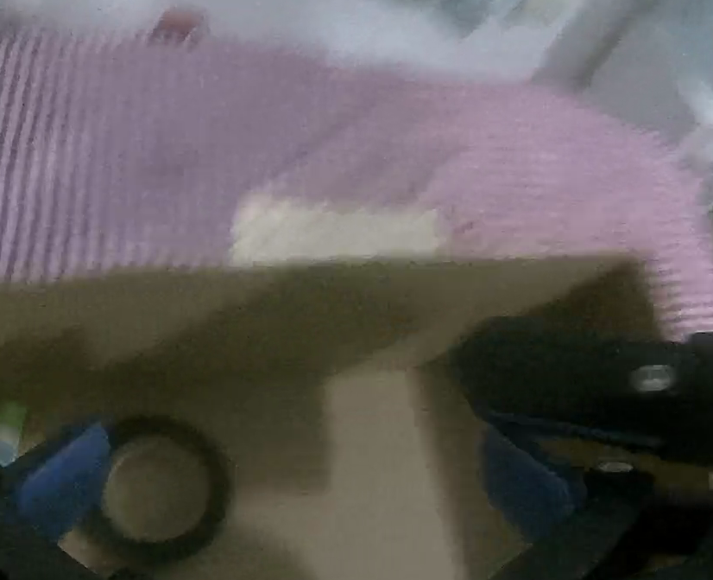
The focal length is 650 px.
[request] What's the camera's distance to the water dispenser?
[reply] I can't see the water dispenser here.
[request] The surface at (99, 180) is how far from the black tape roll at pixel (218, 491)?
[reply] The distance is about 17.0 cm.
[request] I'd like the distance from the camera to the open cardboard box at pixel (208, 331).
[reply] 22.7 cm from the camera.
